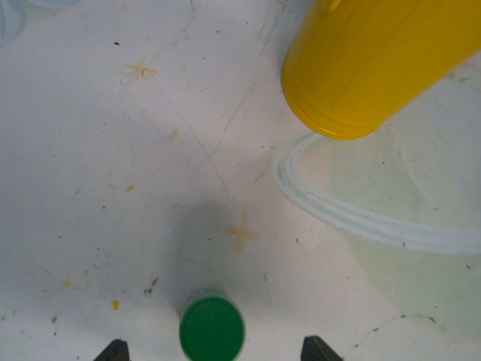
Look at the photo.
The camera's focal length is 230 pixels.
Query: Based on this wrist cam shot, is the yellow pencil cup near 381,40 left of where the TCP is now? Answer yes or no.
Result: No.
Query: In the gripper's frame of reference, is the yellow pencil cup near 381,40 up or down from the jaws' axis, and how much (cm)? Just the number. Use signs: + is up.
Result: 10.4
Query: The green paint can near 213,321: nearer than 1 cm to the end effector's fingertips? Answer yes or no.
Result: No.
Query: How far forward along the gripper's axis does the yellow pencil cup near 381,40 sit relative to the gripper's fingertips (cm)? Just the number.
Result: 6.3
